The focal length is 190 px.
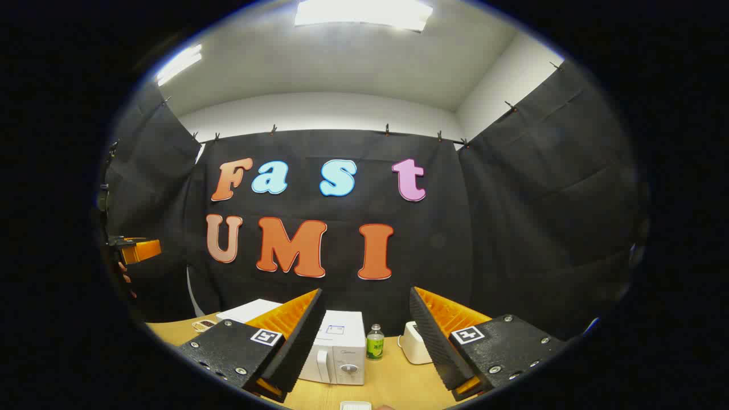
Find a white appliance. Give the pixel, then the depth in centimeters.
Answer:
(416, 342), 42.2 centimeters

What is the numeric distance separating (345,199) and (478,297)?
3.065 ft

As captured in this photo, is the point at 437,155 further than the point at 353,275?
Yes

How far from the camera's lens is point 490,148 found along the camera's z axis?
834 mm

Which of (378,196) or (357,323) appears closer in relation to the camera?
(357,323)

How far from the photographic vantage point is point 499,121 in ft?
2.422

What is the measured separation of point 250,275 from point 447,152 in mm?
1428

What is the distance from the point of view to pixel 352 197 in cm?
90.6

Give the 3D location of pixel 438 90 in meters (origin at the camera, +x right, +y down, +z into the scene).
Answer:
(0.862, -1.627, 1.575)

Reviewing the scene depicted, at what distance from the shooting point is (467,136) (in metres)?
1.641

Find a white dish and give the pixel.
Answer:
(356,405)

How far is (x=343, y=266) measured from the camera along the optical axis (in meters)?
0.801

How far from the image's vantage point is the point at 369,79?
5.105 ft

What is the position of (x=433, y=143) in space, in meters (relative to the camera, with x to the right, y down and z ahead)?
(0.453, -0.513, 1.087)

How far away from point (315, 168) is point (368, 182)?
30.4 cm

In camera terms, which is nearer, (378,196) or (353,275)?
(353,275)

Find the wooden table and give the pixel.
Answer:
[393,381]

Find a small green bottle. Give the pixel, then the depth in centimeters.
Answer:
[374,343], 46.6 centimeters

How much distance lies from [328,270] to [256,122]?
1889mm

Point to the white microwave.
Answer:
[338, 347]

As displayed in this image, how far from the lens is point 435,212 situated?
91.5 cm

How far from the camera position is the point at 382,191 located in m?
0.933
